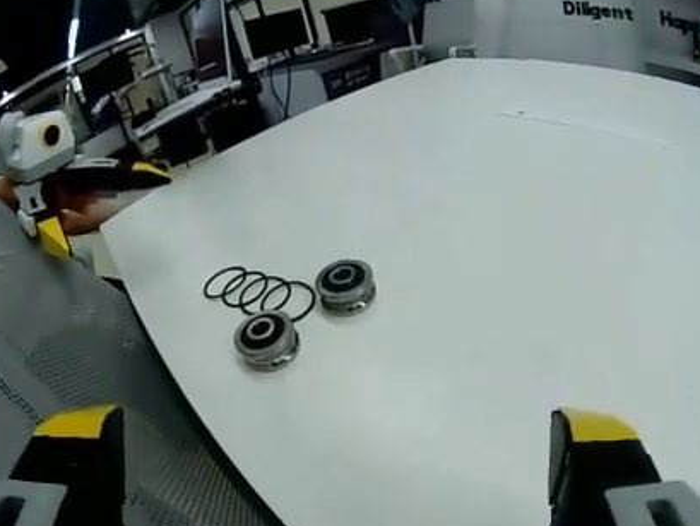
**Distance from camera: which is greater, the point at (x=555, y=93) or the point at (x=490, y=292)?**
The point at (x=555, y=93).

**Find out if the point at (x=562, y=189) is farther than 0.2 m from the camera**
Yep.

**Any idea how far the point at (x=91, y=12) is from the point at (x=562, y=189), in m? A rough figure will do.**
About 5.23 m.

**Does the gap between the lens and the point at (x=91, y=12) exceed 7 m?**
Nope.

